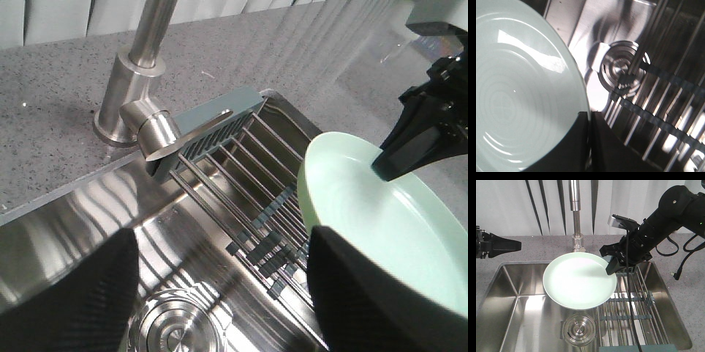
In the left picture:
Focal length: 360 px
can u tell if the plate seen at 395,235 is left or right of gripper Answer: right
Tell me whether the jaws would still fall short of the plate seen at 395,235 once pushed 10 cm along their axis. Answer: yep
